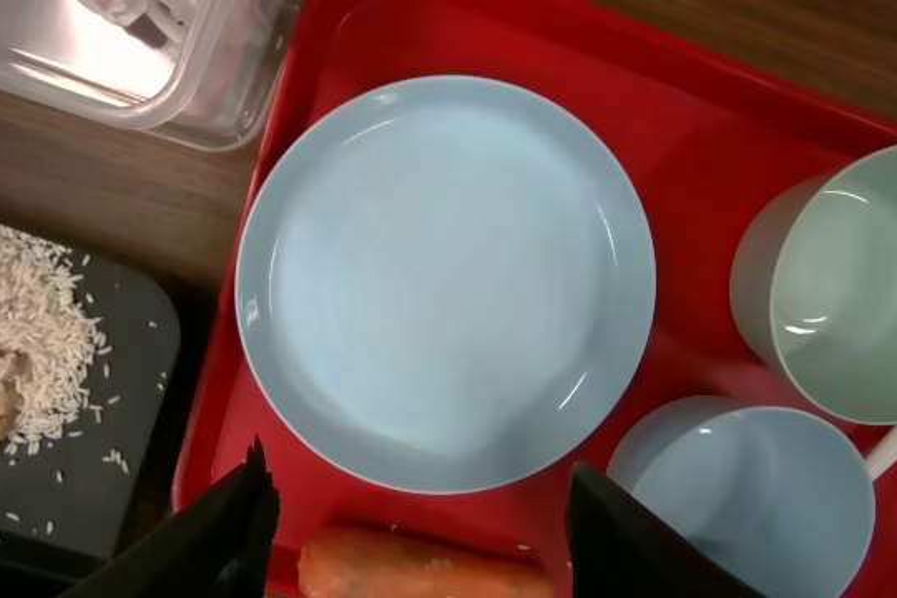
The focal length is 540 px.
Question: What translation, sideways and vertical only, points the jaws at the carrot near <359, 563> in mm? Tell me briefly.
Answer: Go 27 mm left and 145 mm down.

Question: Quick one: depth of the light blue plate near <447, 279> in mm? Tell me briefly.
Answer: The camera is 255 mm from the light blue plate near <447, 279>.

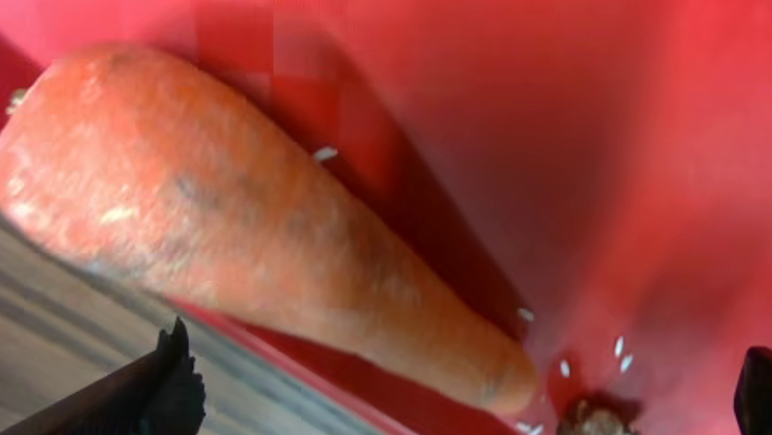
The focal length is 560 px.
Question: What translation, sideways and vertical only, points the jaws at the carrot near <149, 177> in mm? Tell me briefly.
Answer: Go 43 mm left and 38 mm up.

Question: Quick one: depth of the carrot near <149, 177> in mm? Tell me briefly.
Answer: The camera is 77 mm from the carrot near <149, 177>.

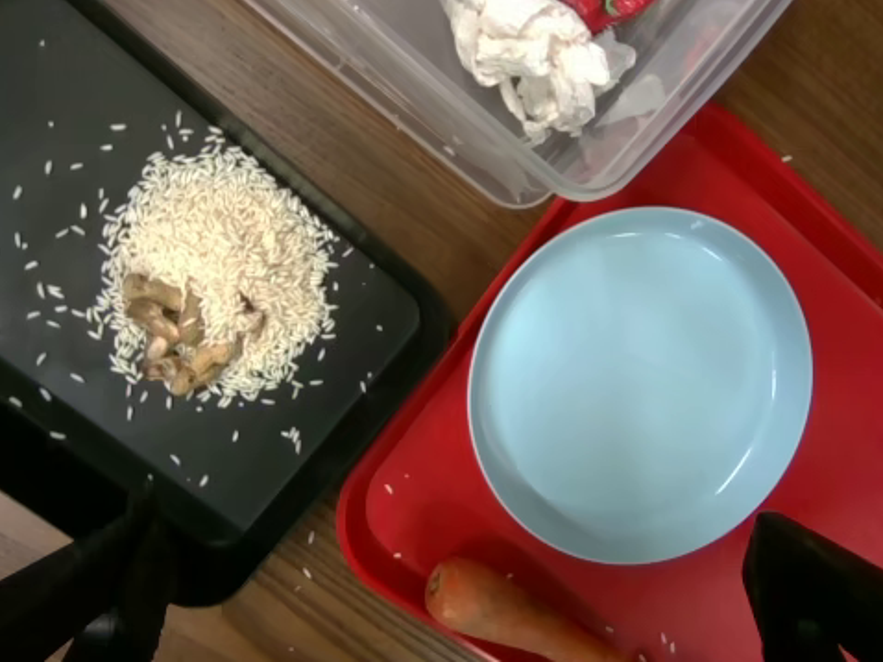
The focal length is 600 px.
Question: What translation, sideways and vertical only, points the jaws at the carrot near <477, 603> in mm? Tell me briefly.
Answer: Go 10 mm right and 178 mm down.

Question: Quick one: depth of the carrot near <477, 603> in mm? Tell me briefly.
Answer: The camera is 294 mm from the carrot near <477, 603>.

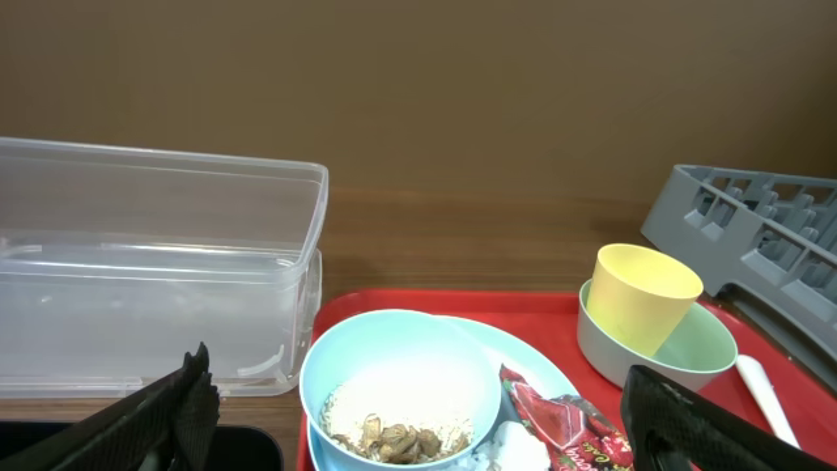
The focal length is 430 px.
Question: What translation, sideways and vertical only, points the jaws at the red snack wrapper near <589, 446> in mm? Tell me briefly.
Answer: Go 104 mm right and 156 mm down.

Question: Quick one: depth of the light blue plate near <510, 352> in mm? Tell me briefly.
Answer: The camera is 337 mm from the light blue plate near <510, 352>.

